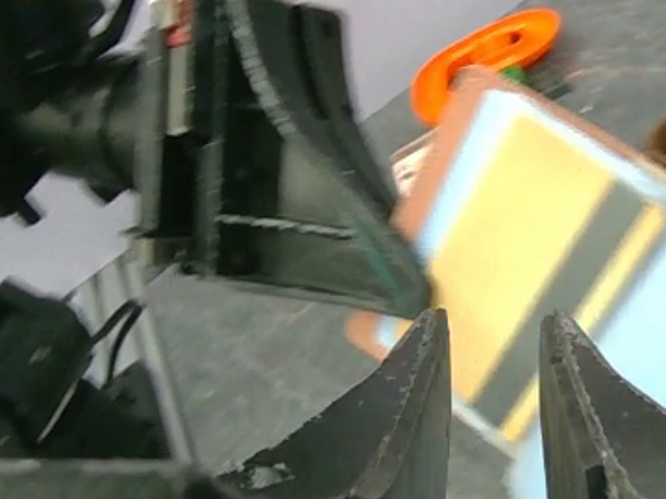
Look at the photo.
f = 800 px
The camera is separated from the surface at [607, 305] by 20.7 centimeters.
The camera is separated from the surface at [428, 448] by 9.7 centimeters.
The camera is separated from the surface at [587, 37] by 66.9 centimeters.
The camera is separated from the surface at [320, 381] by 54.5 centimeters.
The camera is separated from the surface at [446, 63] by 71.5 centimeters.
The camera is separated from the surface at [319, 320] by 59.5 centimeters.
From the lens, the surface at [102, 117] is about 31.6 centimeters away.
